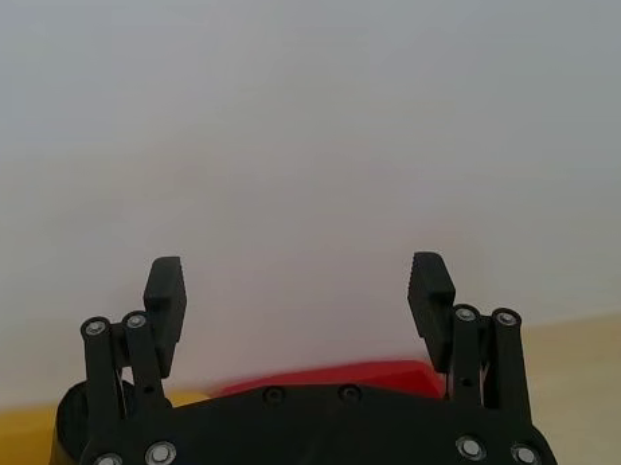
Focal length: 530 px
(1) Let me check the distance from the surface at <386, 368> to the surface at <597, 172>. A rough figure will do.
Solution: 23cm
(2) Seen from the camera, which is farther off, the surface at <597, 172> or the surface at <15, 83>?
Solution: The surface at <597, 172>
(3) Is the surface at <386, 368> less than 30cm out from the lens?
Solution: No
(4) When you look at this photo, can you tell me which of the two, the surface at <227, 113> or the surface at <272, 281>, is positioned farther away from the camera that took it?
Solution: The surface at <272, 281>
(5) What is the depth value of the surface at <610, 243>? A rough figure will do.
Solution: 50cm
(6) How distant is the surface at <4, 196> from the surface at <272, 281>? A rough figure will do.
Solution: 16cm
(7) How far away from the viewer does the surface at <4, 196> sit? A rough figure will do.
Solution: 23cm
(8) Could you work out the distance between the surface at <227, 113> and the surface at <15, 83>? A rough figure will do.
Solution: 10cm
